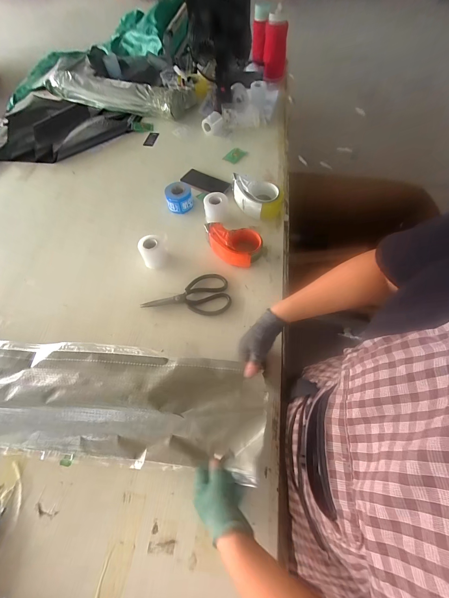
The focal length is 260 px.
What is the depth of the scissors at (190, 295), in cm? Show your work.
Edge pixels: (140, 307), (227, 288)
Real size parallel to the image plane ~ 21.9 cm
Size in the image = sqrt((227 - 140)**2 + (307 - 288)**2) = 89 px
Distance = focal length * real size / size in the image = 260 * 21.9 / 89 = 64.0 cm
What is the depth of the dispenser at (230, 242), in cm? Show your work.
Edge pixels: (208, 242), (262, 242)
Real size parallel to the image plane ~ 14.4 cm
Size in the image = 262 - 208 = 54 px
Distance = focal length * real size / size in the image = 260 * 14.4 / 54 = 69.3 cm
